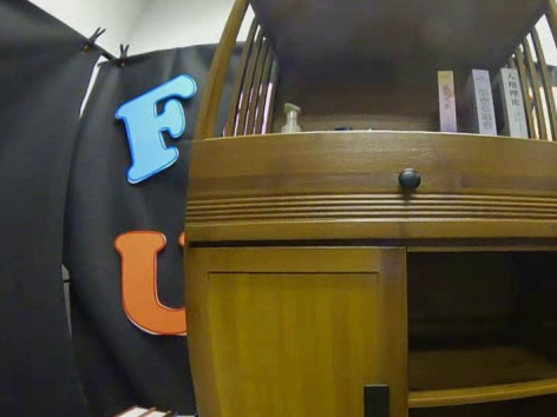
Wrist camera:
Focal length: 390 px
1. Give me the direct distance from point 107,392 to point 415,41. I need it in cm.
From point 107,392 to point 415,41 it is 124.8 cm.
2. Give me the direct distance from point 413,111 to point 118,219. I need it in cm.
From point 413,111 to point 118,219 it is 80.6 cm.
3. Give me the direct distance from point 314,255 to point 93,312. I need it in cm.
From point 314,255 to point 93,312 it is 79.7 cm.
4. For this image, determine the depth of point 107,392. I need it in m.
Measured from the camera, point 107,392 is 0.884 m away.
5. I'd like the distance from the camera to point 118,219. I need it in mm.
Along the camera's viewing axis, point 118,219 is 975 mm out.
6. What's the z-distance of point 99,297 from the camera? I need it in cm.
Looking through the camera, point 99,297 is about 93.0 cm away.
